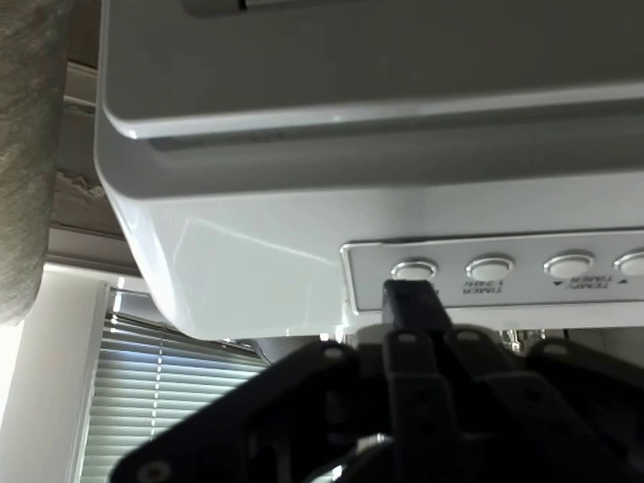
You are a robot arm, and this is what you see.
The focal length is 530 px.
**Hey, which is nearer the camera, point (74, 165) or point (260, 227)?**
point (260, 227)

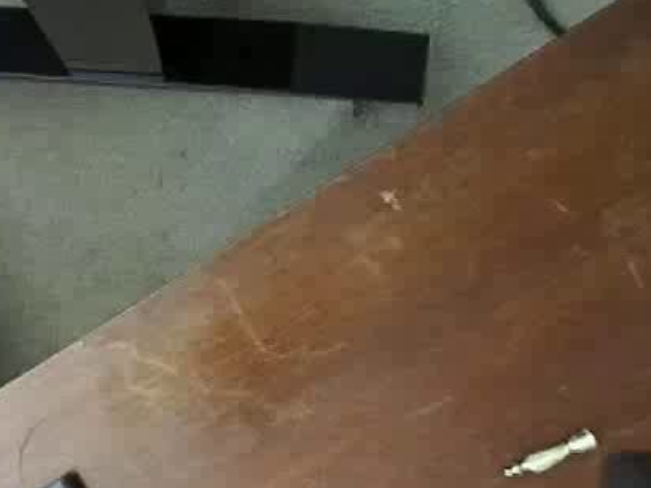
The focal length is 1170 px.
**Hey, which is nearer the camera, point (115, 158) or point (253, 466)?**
point (253, 466)

